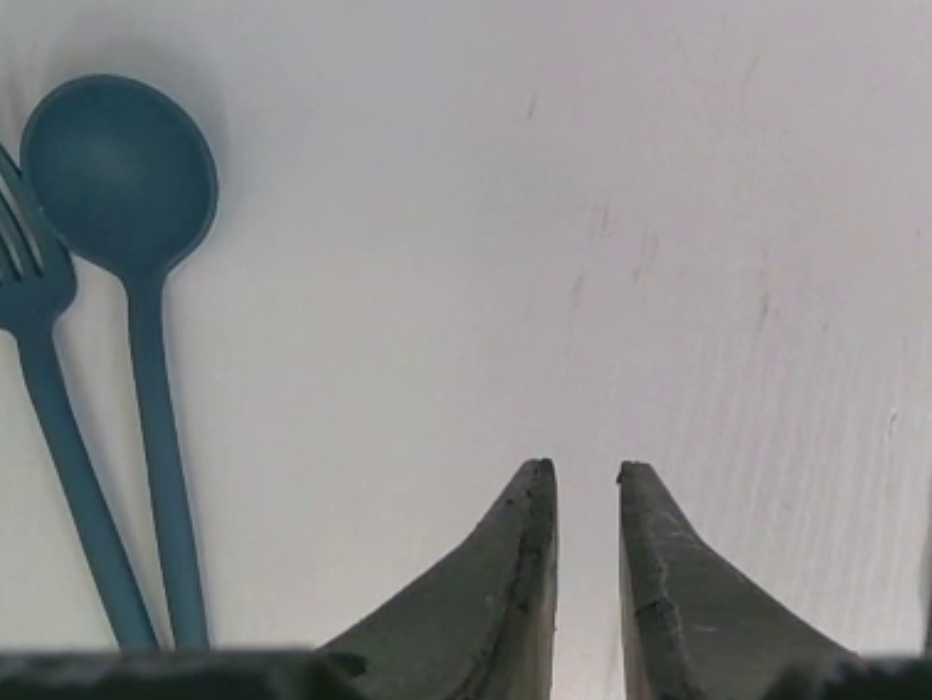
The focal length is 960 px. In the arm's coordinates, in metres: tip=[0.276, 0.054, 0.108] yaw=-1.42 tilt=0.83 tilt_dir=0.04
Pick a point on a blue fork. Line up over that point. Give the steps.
Blue fork: pixel (18, 272)
Where the gripper would land: (545, 418)
Offset right in the picture ≈ -0.124 m
Offset up in the picture ≈ 0.038 m
Picture right, in the arm's axes = (cos(yaw), sin(yaw)) = (cos(-1.42), sin(-1.42)) = (0.150, -0.989)
Picture up, in the arm's axes = (-sin(yaw), cos(yaw)) = (0.989, 0.150)
Move = offset right × picture right + offset up × picture up = -0.124 × (0.150, -0.989) + 0.038 × (0.989, 0.150) = (0.019, 0.128) m
New position = tip + move = (0.276, 0.054) + (0.019, 0.128) = (0.295, 0.182) m
Distance to move = √(0.019² + 0.128²) = 0.129 m
Lined up before moving (within 0.02 m)? 0.129 ≥ 0.02, so no
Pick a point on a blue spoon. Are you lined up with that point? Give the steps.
Blue spoon: pixel (117, 161)
Where the gripper would land: (545, 418)
Offset right in the picture ≈ -0.097 m
Offset up in the picture ≈ 0.062 m
Picture right, in the arm's axes = (cos(yaw), sin(yaw)) = (cos(-1.42), sin(-1.42)) = (0.150, -0.989)
Picture up, in the arm's axes = (-sin(yaw), cos(yaw)) = (0.989, 0.150)
Move = offset right × picture right + offset up × picture up = -0.097 × (0.150, -0.989) + 0.062 × (0.989, 0.150) = (0.047, 0.105) m
New position = tip + move = (0.276, 0.054) + (0.047, 0.105) = (0.323, 0.159) m
Distance to move = √(0.047² + 0.105²) = 0.115 m
Lined up (within 0.02 m)? 0.115 ≥ 0.02, so no
